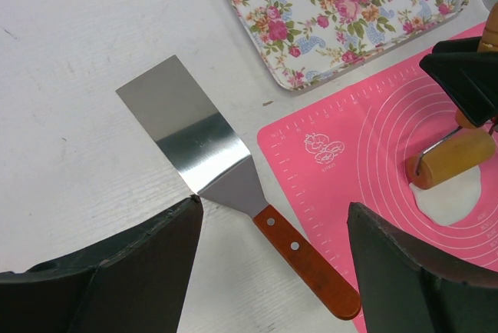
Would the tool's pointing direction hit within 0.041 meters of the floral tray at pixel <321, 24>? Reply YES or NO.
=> NO
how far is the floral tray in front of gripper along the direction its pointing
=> ~0.296 meters
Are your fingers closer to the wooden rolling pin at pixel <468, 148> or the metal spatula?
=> The metal spatula
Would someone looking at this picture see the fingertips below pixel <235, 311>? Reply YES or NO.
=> NO
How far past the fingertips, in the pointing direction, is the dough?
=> ~0.140 meters
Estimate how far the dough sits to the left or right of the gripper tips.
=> Right by 0.197 meters
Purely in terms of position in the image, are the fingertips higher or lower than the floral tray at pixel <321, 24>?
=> Lower
